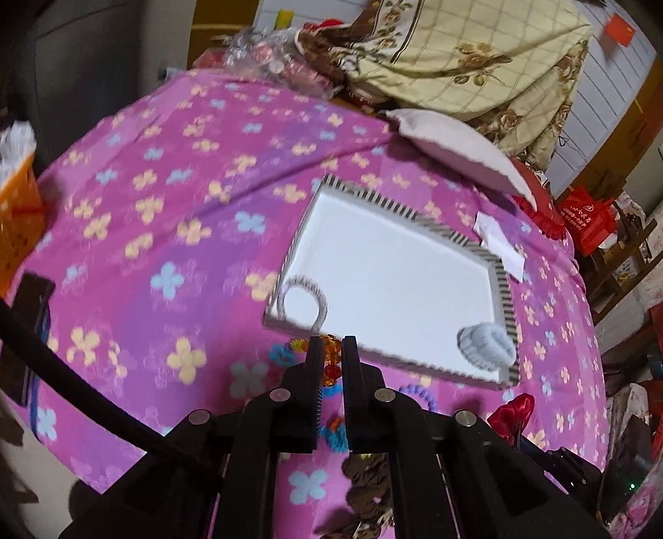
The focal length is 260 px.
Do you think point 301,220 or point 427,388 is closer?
point 427,388

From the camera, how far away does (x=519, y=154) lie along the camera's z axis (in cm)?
88.7

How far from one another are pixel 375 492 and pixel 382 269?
263 millimetres

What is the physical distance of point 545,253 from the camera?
554mm

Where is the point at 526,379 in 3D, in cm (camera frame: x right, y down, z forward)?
(31.5, 17.5, 30.8)

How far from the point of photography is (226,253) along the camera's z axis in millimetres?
286

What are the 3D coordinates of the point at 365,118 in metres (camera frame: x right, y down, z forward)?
(0.091, -0.403, 0.613)

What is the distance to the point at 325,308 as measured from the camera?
28.1cm

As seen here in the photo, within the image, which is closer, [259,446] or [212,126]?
[259,446]

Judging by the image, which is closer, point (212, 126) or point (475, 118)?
point (212, 126)

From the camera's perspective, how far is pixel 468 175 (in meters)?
0.568

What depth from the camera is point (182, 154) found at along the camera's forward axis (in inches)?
14.08

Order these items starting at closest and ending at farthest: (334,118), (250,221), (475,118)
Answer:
1. (250,221)
2. (334,118)
3. (475,118)

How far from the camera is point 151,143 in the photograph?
1.163 ft

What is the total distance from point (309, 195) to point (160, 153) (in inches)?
10.88

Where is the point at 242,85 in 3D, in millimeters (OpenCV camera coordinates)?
(-245, -510, 564)

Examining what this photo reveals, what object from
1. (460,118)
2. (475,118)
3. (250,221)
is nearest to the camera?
(250,221)

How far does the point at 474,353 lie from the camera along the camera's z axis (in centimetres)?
28.6

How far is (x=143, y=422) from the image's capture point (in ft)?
0.529

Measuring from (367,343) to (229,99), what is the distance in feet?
1.943

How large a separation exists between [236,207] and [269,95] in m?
0.448

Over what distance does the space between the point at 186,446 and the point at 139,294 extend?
0.243 m

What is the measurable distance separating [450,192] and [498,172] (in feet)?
0.454
